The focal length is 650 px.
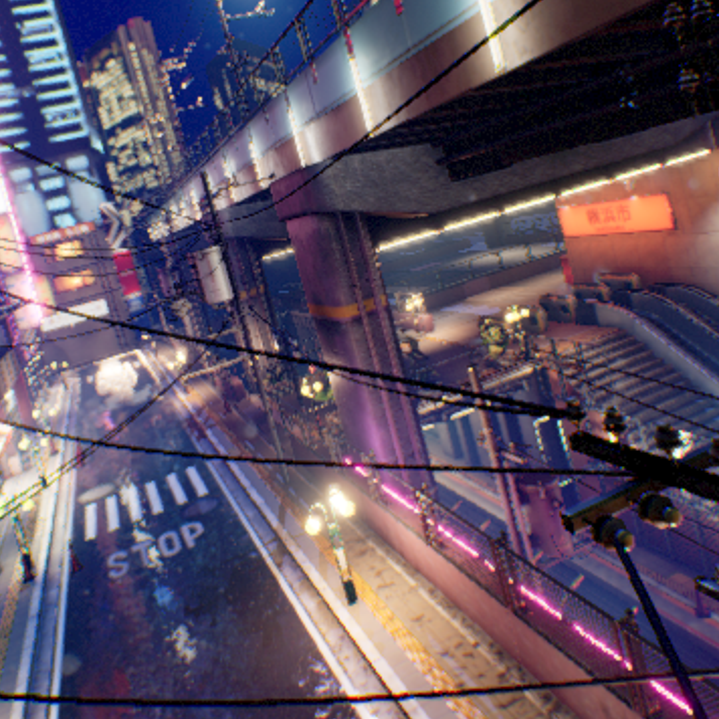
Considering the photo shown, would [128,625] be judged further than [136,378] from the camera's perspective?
No

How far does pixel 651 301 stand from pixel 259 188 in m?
16.9

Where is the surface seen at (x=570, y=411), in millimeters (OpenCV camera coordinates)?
(1187, 256, 3953)

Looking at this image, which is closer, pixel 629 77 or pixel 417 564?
pixel 629 77

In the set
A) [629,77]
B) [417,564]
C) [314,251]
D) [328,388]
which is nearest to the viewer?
[629,77]

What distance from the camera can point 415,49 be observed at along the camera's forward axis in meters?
12.1

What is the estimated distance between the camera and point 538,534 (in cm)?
1524

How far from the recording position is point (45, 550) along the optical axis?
66.4ft

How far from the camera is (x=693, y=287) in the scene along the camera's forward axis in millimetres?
29003

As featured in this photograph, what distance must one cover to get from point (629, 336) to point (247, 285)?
55.4 feet

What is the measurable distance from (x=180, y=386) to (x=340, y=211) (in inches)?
932

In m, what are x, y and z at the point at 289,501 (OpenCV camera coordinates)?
(-2.12, 3.97, 19.56)

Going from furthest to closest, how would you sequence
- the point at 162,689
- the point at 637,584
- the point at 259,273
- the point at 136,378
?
1. the point at 136,378
2. the point at 259,273
3. the point at 162,689
4. the point at 637,584

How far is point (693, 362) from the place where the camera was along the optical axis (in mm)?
25332

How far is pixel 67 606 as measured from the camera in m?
17.1

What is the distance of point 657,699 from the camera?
28.0 ft

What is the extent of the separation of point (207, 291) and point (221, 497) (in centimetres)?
708

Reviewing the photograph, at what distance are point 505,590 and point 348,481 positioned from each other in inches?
274

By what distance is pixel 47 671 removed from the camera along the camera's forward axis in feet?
48.1

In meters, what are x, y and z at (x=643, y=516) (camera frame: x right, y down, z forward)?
(1.32, 0.70, 3.39)

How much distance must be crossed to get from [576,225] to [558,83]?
871 inches

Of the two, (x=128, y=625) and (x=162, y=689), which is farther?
(x=128, y=625)

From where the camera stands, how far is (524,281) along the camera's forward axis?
140 ft
